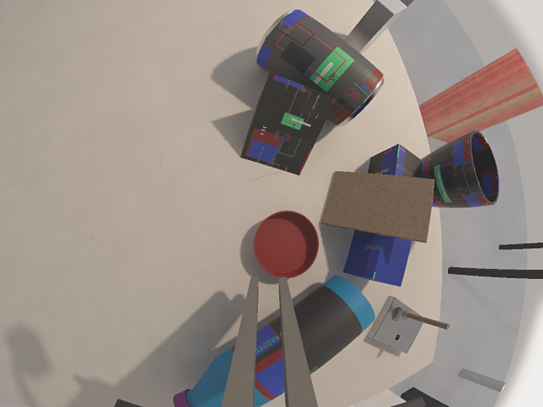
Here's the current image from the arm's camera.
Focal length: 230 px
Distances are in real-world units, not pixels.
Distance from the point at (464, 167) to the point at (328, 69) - 0.149m
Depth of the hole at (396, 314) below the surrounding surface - 0.007m
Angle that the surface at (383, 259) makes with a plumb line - 90°
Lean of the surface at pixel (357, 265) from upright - 0°
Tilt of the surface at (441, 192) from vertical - 7°
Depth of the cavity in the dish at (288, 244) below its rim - 0.011m
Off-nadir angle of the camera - 17°
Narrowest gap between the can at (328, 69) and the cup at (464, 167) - 0.092m
